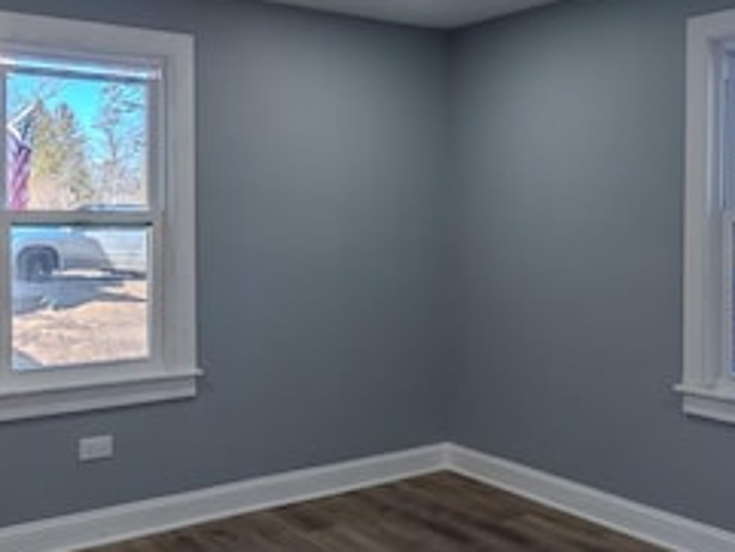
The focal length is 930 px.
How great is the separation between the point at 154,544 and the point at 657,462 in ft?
7.53

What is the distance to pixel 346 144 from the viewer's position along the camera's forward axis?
16.3ft

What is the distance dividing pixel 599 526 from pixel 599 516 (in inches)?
2.3

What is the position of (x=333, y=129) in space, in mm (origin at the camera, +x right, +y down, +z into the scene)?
(-167, -784, 4936)

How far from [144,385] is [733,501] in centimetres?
266

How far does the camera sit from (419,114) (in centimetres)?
523

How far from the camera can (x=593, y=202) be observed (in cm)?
446

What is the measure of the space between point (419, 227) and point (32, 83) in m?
2.16

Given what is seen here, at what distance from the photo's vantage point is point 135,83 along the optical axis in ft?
14.5

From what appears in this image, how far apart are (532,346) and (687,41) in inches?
68.8

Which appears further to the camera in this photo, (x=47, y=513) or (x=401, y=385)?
(x=401, y=385)

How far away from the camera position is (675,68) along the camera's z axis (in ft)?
13.1

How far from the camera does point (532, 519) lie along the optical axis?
4.50 metres

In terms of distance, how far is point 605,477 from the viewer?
4414 mm

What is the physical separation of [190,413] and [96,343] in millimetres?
564

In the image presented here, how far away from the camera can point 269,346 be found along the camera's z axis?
15.7 feet

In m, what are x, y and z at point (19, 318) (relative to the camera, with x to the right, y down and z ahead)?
(-1.50, 0.18, 4.17)

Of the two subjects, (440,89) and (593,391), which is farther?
(440,89)

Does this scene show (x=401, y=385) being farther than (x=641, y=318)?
Yes

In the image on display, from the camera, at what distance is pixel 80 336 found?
4322 mm

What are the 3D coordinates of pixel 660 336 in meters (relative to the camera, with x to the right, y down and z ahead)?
(1.33, 0.27, 4.13)
